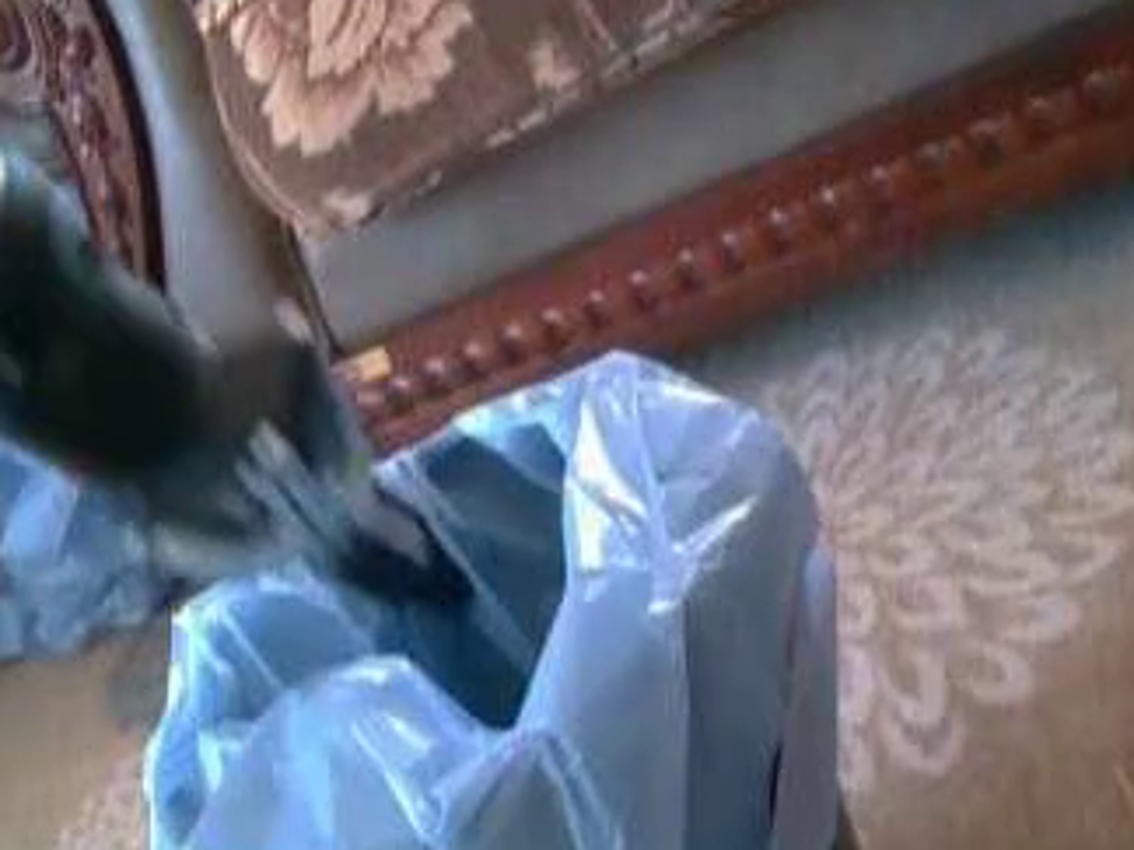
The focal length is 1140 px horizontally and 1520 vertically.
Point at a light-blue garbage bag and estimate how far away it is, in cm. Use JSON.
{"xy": [575, 767], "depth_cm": 28.6}
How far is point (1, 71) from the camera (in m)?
0.962
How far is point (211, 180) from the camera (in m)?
0.967
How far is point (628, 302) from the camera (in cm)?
93.1
